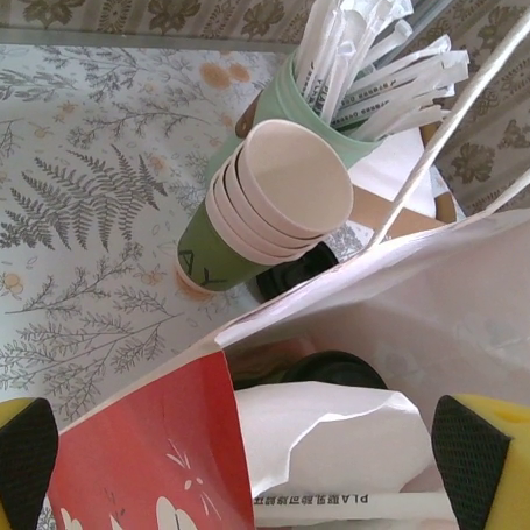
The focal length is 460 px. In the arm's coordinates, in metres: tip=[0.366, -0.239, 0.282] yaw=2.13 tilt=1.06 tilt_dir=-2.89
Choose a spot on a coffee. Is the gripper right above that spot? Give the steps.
Coffee: pixel (326, 371)
Where the gripper would land: (50, 485)
Error right in the picture ≈ 0.134 m
Error up in the picture ≈ 0.060 m
Picture right, in the arm's axes = (cos(yaw), sin(yaw)) = (cos(2.13), sin(2.13)) = (-0.531, 0.848)
Picture up, in the arm's axes = (-sin(yaw), cos(yaw)) = (-0.848, -0.531)
Move = error right × picture right + error up × picture up = 0.134 × (-0.531, 0.848) + 0.060 × (-0.848, -0.531) = (-0.122, 0.082) m
Goal = tip + move = (0.366, -0.239) + (-0.122, 0.082) = (0.244, -0.157) m
Length of the move = √((-0.122)² + 0.082²) = 0.147 m
Lined up (within 0.02 m)? 0.147 ≥ 0.02, so no
